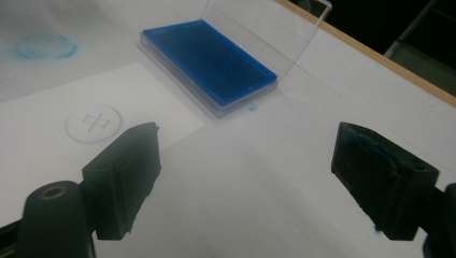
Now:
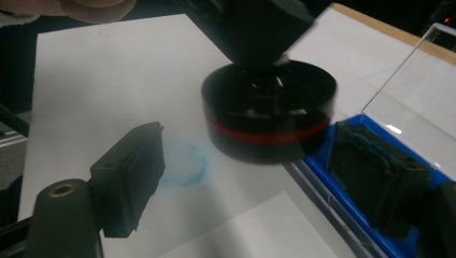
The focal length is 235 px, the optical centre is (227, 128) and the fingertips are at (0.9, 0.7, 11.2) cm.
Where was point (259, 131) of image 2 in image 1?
out of view
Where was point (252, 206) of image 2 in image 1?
[111, 69]
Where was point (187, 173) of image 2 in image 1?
[58, 52]
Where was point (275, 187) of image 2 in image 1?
[128, 58]
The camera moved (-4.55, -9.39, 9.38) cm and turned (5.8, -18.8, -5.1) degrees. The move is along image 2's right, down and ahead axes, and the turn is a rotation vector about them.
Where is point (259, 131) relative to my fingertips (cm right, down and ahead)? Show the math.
In image 1: out of view, so can't triangulate
Depth: about 7.6 cm
Right of the camera = (x - centre x) * depth / focal length = (259 - 227) * 7.6 / 235 = 1.0 cm
Down from the camera = (y - centre y) * depth / focal length = (131 - 128) * 7.6 / 235 = 0.1 cm
Offset = (right, down, depth) - fingertips = (1.0, 0.1, 7.6) - (0.9, 0.7, 11.2) = (0.1, -0.6, -3.6) cm
Between the fingers? maybe
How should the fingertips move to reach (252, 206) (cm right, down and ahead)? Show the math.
In image 1: (111, 69)
Lens distortion: small
Without the rotation = (111, 69) rotated by (-5.8, 18.8, 5.1) degrees = (201, 92)
Shift in y = 92 - 206 = -114 px
Pixels from centre = 92 - 128 = -36 px
Depth = (focal length * move down - pixels from centre * move ahead) / shift = (235 * (-9.39) - (-36) * 9.38) / (-114) = (-2206.65 - (-337.68)) / (-114) = -1868.97 / (-114) = 16.4 cm
Right of the camera = (x - centre x) * depth / focal length = (252 - 227) * 16.4 / 235 = 1.7 cm
Down from the camera = (y - centre y) * depth / focal length = (206 - 128) * 16.4 / 235 = 5.4 cm
Offset = (right, down, depth) - fingertips = (1.7, 5.4, 16.4) - (0.9, 0.7, 11.2) = (0.8, 4.7, 5.2) cm
Between the fingers? no
